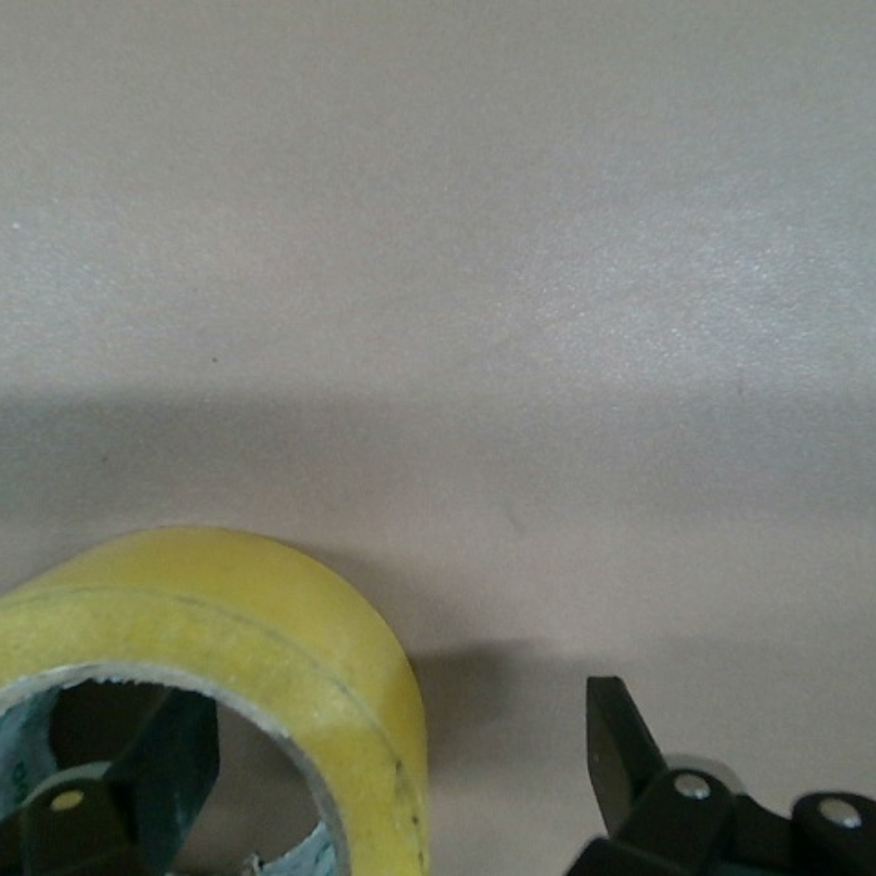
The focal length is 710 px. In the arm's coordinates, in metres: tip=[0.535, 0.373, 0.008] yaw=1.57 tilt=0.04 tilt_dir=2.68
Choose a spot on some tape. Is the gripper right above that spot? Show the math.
Tape: pixel (227, 615)
Where the gripper would land: (401, 697)
Error right in the image ≈ -0.030 m
Error up in the image ≈ 0.031 m
Image right, in the arm's axes = (cos(yaw), sin(yaw)) = (cos(1.57), sin(1.57)) = (0.001, 1.000)
Image up, in the arm's axes = (-sin(yaw), cos(yaw)) = (-1.000, 0.001)
Move = error right · image right + error up · image up = -0.030 · (0.001, 1.000) + 0.031 · (-1.000, 0.001) = (-0.031, -0.030) m
New position = tip + move = (0.535, 0.373) + (-0.031, -0.030) = (0.504, 0.343) m
Distance to move = √((-0.031)² + (-0.030)²) = 0.043 m
Lined up (within 0.02 m)? 0.043 ≥ 0.02, so no
